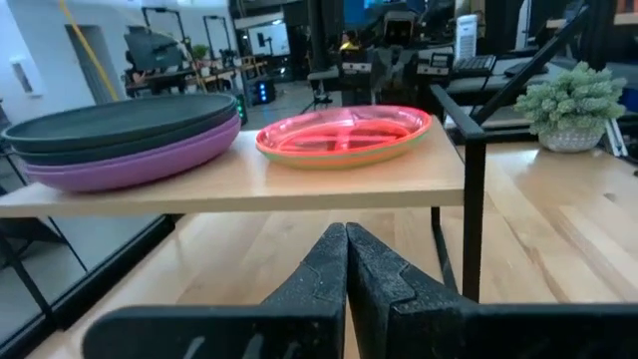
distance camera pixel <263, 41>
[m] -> 4.808m
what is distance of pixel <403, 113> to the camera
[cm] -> 30.4cm
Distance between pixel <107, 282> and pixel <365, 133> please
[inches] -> 13.9in
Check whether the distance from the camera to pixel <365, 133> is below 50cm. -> yes
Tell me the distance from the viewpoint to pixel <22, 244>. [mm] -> 2239mm
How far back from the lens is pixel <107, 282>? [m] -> 0.386m
